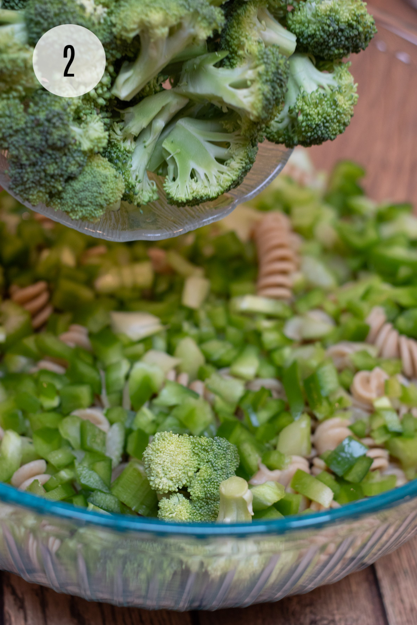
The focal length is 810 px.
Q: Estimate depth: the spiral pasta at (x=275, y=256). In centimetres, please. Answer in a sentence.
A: Seen from the camera, the spiral pasta at (x=275, y=256) lies at a depth of 32.1cm.
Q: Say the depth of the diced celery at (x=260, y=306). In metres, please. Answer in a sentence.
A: The diced celery at (x=260, y=306) is at a depth of 0.311m.
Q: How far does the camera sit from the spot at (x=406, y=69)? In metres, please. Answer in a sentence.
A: Along the camera's viewing axis, the spot at (x=406, y=69) is 0.354m out.
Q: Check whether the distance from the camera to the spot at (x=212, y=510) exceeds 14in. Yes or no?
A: No.
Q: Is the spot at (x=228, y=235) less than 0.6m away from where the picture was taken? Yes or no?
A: Yes.
